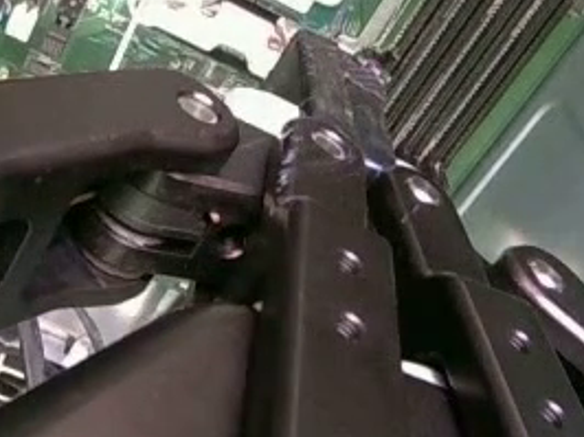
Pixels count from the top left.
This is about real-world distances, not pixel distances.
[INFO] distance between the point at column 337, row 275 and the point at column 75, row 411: 0.032 m
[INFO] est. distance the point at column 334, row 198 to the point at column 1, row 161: 0.041 m
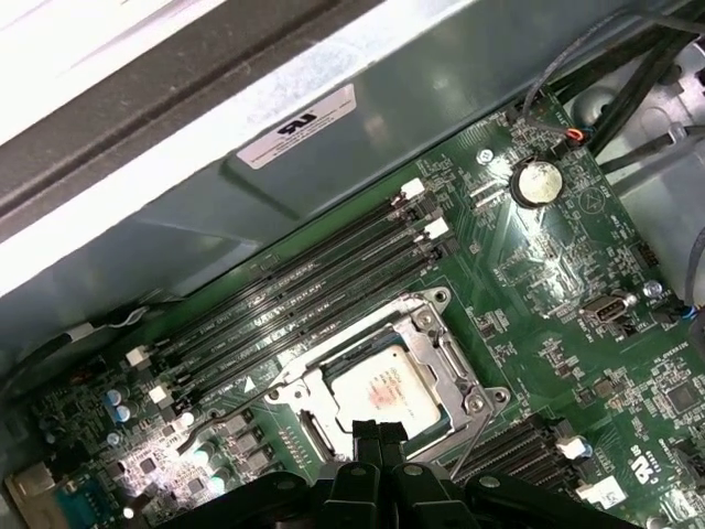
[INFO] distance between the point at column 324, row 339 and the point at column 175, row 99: 0.159 m
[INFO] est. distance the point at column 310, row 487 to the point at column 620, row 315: 0.167 m
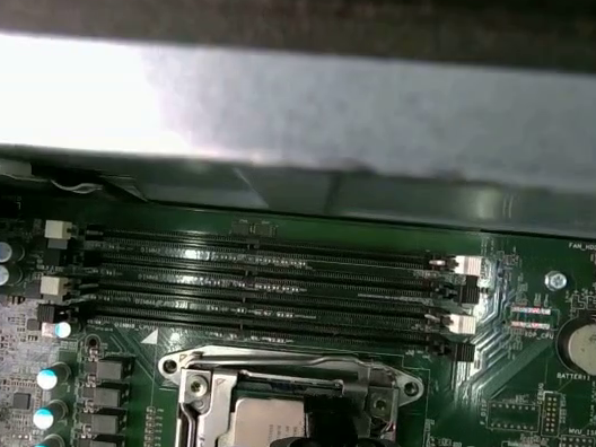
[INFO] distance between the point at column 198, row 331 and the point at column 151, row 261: 0.033 m
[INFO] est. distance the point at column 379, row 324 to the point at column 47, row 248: 0.125 m
